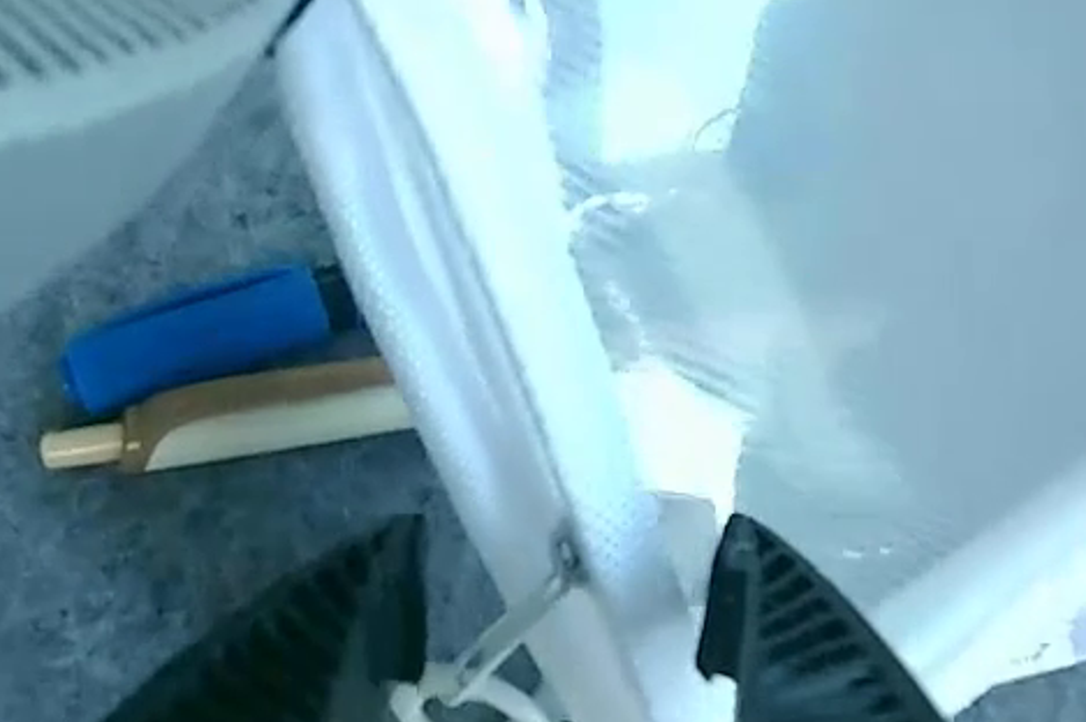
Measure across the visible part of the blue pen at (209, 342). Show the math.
Real span ≈ 1.4 cm
Endpoints: (194, 291), (219, 375)
Span in pixels = sqrt((219 - 194)^2 + (375 - 291)^2) = 88 px
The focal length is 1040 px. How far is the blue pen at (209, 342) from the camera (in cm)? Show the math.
Distance = focal length * real span / span in pixels = 1040 * 1.4 / 88 = 16.5 cm
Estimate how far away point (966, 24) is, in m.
0.211
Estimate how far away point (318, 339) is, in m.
0.168
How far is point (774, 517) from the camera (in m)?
0.175
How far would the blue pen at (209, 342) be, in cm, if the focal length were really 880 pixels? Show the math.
Distance = focal length * real span / span in pixels = 880 * 1.4 / 88 = 14.0 cm
